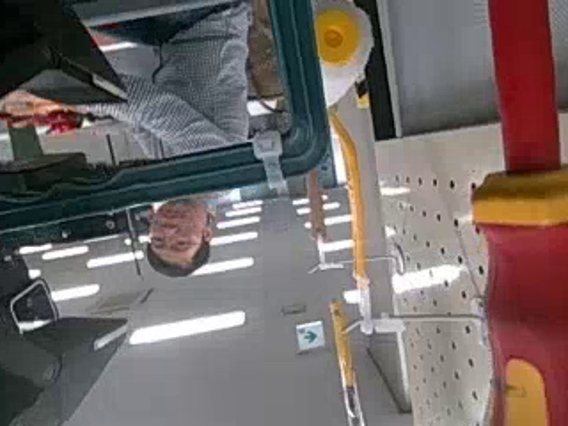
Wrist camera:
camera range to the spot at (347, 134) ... 0.25 m
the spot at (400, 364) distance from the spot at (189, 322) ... 2.17 m
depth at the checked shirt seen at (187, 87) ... 1.12 m
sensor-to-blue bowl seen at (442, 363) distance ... not in the image
